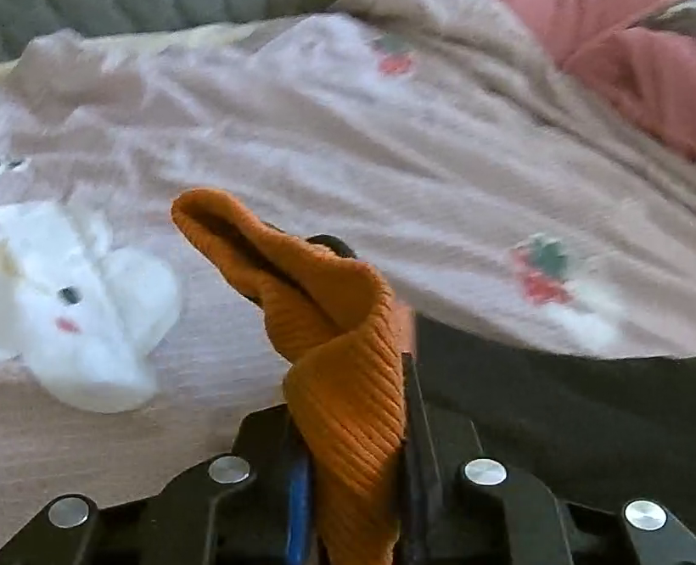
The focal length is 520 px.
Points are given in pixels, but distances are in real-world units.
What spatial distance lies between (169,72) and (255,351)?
0.182m

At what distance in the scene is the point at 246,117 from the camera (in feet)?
0.976

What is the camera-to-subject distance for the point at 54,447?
134 mm

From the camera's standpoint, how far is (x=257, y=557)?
64mm

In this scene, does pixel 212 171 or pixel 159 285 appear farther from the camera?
pixel 212 171

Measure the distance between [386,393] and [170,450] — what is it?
9.2cm

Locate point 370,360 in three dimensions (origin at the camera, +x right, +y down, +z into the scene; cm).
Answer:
(0.4, 1.4, 9.1)

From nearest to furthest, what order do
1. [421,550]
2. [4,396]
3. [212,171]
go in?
[421,550]
[4,396]
[212,171]

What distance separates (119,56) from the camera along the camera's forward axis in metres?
0.259

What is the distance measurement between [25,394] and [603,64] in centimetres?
59.9

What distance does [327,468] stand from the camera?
8.6 cm

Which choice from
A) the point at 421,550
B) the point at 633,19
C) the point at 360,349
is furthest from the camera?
the point at 633,19

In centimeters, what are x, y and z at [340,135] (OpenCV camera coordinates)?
(-0.5, -9.2, 31.8)

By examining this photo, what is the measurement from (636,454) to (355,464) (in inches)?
7.71

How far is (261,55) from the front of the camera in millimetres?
336

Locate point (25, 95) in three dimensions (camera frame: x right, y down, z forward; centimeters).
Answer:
(-18.7, -10.4, 24.5)

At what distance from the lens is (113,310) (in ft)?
0.609

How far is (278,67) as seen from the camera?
33.1 cm

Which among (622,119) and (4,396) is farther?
(622,119)

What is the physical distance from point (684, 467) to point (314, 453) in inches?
9.14

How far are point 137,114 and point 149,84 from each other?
0.78 inches

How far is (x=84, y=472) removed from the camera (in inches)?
5.24
